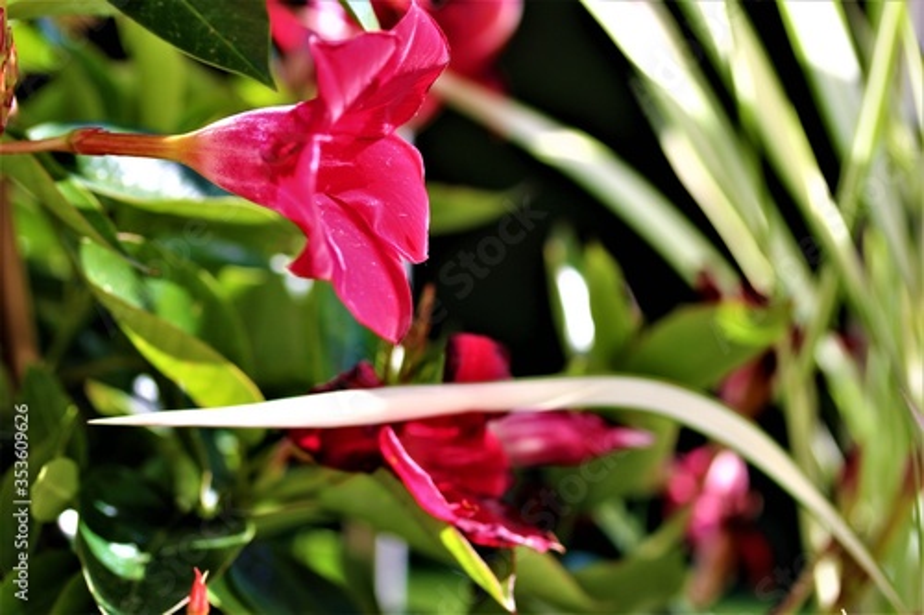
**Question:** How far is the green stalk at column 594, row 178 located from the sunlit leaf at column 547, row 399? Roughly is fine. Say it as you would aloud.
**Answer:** six inches

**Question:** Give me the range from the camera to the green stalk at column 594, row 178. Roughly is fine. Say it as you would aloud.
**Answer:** nineteen inches

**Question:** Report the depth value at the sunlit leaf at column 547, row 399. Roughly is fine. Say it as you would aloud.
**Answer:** thirteen inches

